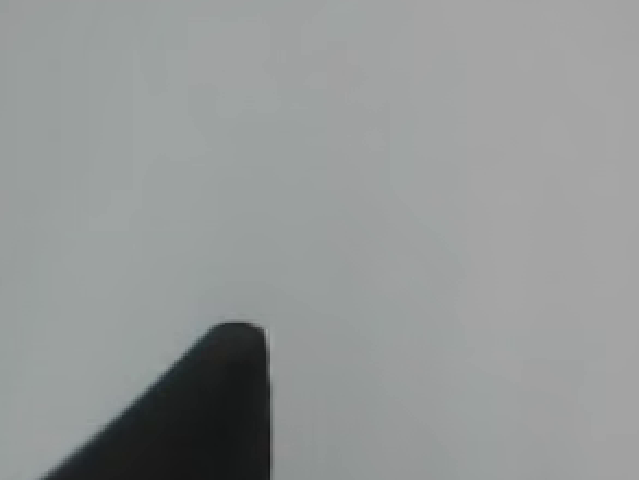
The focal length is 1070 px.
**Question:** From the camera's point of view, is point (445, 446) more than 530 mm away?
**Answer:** No.

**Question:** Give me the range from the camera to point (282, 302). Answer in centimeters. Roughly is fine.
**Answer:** 40

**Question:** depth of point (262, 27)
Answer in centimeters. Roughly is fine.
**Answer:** 48

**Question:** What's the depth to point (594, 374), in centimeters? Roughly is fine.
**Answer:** 37

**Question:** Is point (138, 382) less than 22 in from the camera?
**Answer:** Yes.

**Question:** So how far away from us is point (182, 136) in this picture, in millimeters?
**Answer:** 451

